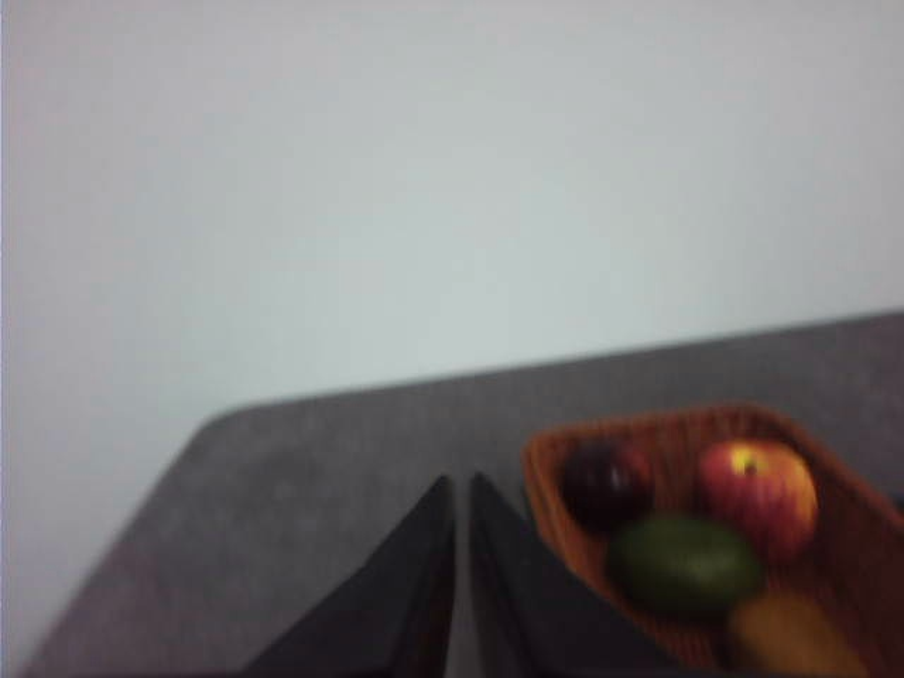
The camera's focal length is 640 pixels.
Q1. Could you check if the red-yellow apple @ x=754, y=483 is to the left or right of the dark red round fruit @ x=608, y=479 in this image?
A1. right

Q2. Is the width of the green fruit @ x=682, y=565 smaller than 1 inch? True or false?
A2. false

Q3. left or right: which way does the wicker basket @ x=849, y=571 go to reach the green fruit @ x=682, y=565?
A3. left

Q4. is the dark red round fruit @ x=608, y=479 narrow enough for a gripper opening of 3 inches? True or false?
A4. true

